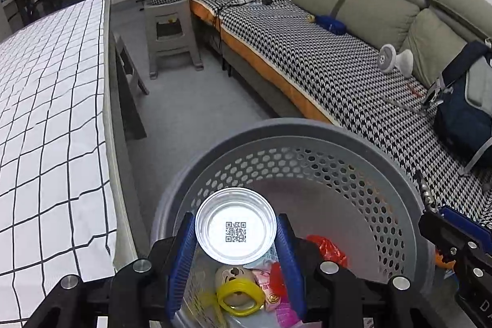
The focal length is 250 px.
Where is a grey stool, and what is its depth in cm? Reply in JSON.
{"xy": [169, 24], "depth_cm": 140.6}
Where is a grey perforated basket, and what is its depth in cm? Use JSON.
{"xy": [310, 159], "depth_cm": 30.1}
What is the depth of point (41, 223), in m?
0.165
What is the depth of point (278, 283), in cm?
34.0
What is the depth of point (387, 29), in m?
0.918
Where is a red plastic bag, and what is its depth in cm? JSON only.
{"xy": [331, 253], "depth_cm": 32.2}
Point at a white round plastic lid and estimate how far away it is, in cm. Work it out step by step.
Position in the image: (234, 219)
Edge pixels: (235, 187), (235, 265)
Size in pixels = 265 - 187 = 78 px
Physical size ≈ 4.2 cm
Depth = focal length * physical size / size in pixels = 250 * 4.2 / 78 = 13.5 cm
